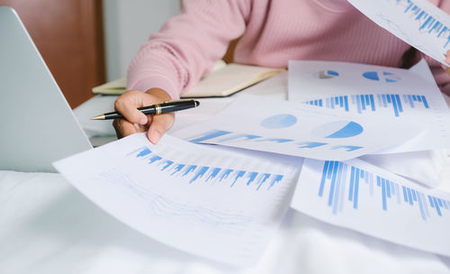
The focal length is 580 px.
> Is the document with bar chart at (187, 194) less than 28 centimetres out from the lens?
no
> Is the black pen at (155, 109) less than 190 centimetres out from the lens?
yes
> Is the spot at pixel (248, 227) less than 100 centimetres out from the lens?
yes
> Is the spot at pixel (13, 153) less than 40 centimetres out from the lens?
no
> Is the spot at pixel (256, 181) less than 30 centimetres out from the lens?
no
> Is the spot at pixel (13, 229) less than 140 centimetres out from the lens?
yes
